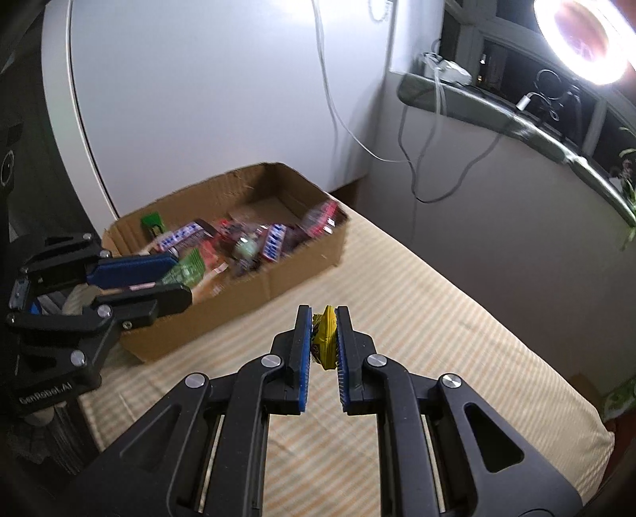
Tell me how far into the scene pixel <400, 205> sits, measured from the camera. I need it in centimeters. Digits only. 66.3
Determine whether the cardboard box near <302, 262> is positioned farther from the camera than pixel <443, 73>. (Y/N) N
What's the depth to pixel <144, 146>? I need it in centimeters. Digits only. 24.7
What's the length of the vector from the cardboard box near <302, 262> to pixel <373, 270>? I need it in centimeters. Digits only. 9.6
